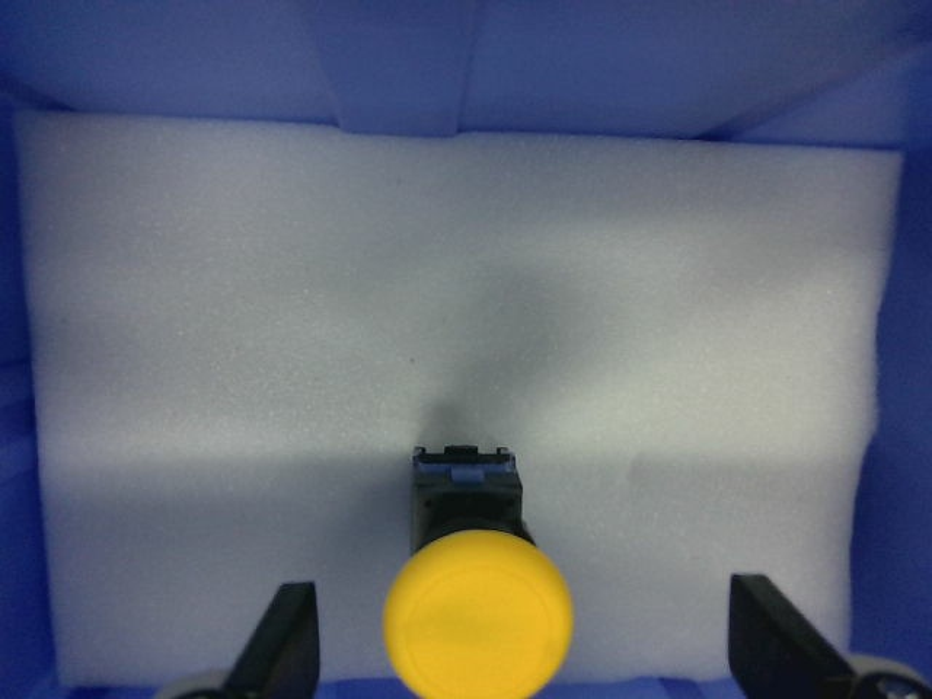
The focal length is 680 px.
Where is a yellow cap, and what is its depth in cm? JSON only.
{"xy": [476, 622], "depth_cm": 15.2}
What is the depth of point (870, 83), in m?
0.16
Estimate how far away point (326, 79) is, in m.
0.17
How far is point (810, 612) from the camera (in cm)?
24.7
